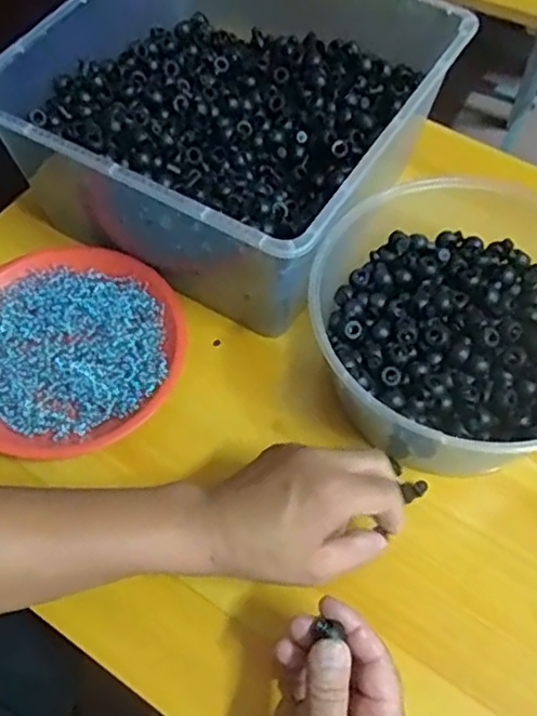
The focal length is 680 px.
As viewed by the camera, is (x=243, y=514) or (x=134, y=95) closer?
(x=243, y=514)

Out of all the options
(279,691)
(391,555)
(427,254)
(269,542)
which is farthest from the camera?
(427,254)

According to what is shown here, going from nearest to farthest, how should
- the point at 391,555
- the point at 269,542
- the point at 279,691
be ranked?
the point at 269,542
the point at 279,691
the point at 391,555

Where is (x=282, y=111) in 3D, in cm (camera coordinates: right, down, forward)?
(1.2, -21.9, 62.8)

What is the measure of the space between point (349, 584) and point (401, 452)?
105 millimetres

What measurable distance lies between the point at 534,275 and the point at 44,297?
39.8cm

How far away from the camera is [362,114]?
2.027 ft

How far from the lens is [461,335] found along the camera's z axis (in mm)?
508

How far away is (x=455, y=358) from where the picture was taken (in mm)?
499

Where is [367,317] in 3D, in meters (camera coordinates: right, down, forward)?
(0.077, -0.031, 0.532)

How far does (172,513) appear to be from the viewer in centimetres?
39.9

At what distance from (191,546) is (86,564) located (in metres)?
0.062

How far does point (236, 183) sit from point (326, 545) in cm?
31.1

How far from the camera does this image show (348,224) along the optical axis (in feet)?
1.691

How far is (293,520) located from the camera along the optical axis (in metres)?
0.385

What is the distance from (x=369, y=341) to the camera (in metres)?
0.510

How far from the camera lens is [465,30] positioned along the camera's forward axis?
57.7 cm

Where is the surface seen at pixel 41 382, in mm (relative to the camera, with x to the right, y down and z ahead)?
(-180, 20, 534)

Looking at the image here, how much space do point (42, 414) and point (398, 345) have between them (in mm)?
277

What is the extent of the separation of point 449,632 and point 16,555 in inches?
11.40

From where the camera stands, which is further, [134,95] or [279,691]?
[134,95]

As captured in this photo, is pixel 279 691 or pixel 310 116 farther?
pixel 310 116

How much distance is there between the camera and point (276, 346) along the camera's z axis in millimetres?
579
